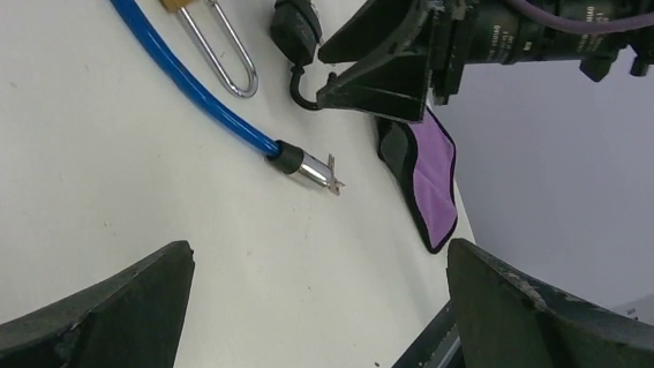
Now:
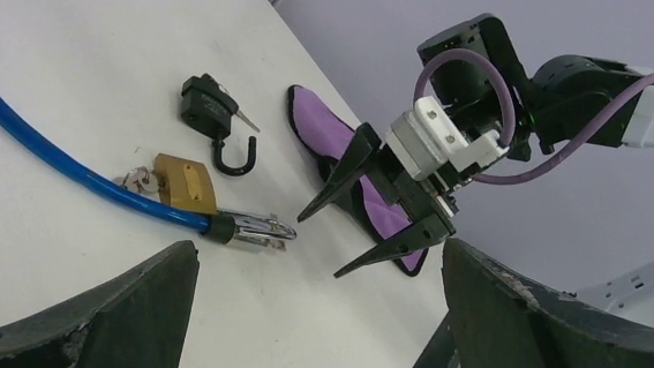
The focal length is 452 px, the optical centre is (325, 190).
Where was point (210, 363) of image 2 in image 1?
[250, 296]
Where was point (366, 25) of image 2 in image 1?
out of view
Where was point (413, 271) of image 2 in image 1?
[434, 249]
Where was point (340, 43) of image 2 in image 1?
out of view
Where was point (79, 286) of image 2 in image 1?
[150, 187]
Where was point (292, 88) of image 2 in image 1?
hidden
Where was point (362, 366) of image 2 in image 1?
[374, 330]
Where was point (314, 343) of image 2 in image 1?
[339, 297]
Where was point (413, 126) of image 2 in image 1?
moved
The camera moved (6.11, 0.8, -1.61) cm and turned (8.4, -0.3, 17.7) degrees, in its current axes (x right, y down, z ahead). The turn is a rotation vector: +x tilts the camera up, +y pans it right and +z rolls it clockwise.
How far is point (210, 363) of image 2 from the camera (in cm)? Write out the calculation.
In image 1: (250, 296)
Lens distortion: small
Without the rotation = (250, 296) rotated by (-8.4, 0.3, -17.7) degrees = (297, 387)
Shift in x = 297 - 210 = 87 px
Pixels from centre = 297 - 325 = -28 px
Depth = (focal length × move right - pixels from centre × move ahead) / shift = (452 × 6.11 - (-28) × (-1.61)) / 87 = (2761.72 - 45.08) / 87 = 2716.64 / 87 = 31.2 cm
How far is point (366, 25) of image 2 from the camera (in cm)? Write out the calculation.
In image 1: out of view, so can't triangulate
Estimated depth ≈ 85.9 cm
